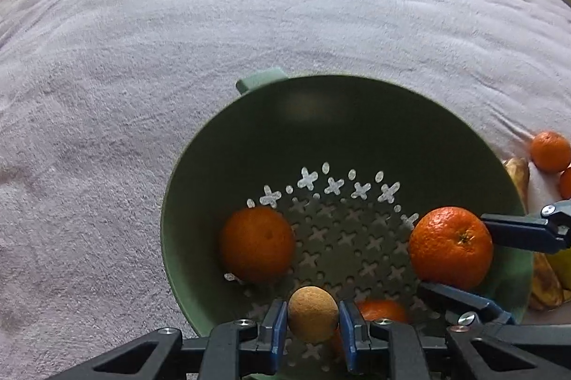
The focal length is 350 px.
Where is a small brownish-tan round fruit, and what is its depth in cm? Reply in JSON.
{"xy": [313, 310], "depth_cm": 14.6}
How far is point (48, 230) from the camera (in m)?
0.211
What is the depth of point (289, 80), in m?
0.199
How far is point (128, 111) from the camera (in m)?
0.275
